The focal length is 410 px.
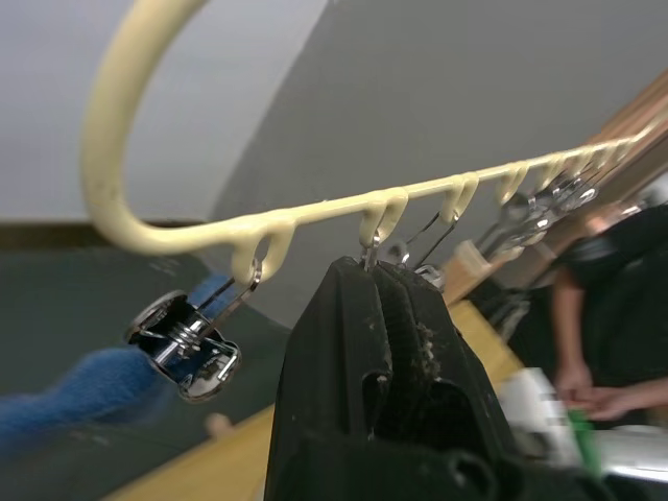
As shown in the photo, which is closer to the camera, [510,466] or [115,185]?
[510,466]

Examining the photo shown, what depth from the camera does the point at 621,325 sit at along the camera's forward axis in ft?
2.85

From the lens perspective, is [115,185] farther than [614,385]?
No

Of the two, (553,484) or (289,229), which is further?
(289,229)

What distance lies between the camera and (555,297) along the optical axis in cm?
89.7

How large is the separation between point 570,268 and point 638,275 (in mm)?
134

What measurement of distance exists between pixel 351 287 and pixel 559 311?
3.174ft

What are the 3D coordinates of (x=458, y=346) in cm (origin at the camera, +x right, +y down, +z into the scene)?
(2.2, 1.6, 7.0)

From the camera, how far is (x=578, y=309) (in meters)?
0.89

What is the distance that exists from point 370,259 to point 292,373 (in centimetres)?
4.3

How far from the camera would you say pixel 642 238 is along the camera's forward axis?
33.42 inches

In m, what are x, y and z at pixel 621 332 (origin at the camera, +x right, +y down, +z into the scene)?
(0.628, 0.177, 0.868)

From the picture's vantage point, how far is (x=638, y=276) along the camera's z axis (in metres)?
0.86

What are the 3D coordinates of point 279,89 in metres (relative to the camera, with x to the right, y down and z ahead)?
(-0.128, -0.410, 1.049)

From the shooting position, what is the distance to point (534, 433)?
27.4 cm

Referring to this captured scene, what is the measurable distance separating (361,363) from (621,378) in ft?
3.44

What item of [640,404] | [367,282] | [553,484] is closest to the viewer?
[553,484]

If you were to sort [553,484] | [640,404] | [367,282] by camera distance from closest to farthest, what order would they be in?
[553,484]
[367,282]
[640,404]

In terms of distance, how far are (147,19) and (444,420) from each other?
0.08 m

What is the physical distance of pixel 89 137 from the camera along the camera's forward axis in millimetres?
79

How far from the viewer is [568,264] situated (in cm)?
88.8

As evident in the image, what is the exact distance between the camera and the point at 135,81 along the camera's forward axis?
0.07m

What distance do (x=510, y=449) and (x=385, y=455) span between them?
22 mm
